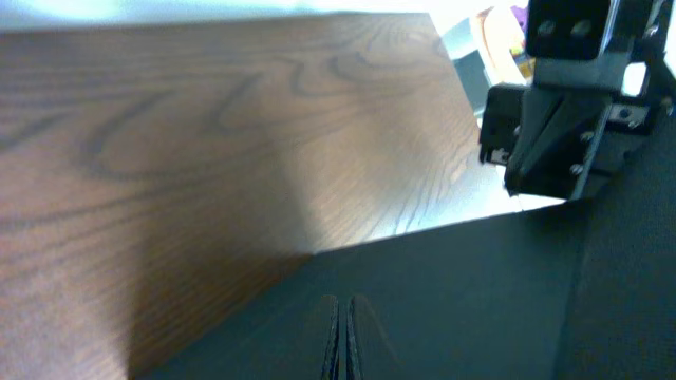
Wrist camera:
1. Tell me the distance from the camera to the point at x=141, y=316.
252 mm
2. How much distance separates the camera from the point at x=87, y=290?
233 mm
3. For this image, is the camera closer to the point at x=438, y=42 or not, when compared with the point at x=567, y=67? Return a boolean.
false
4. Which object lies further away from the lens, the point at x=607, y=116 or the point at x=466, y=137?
the point at x=466, y=137
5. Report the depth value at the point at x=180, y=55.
327 mm
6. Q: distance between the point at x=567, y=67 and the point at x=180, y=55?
322 mm
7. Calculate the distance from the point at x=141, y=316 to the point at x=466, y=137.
713 mm
